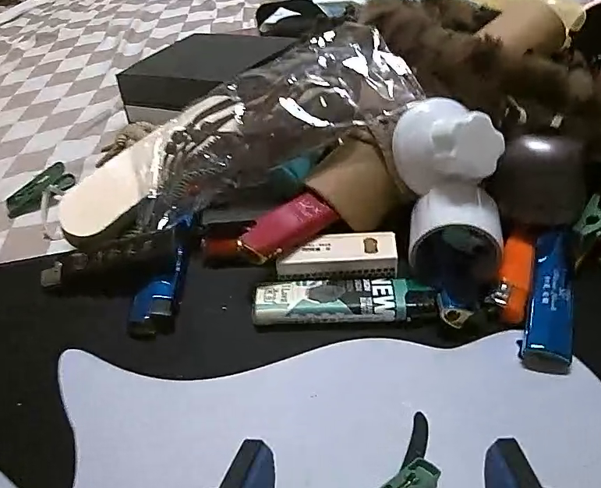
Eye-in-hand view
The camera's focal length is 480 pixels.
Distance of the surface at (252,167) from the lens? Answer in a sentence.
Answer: From where the picture was taken, the surface at (252,167) is about 24 centimetres away.
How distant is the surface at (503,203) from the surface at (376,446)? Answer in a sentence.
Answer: The Euclidean distance from the surface at (376,446) to the surface at (503,203) measures 13 centimetres.
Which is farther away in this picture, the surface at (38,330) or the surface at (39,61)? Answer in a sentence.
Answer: Of the surface at (38,330) and the surface at (39,61), the more remote from the camera is the surface at (39,61).
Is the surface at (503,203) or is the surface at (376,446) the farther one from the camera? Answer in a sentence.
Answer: Depth comparison of the surface at (503,203) and the surface at (376,446): the farther is the surface at (503,203).
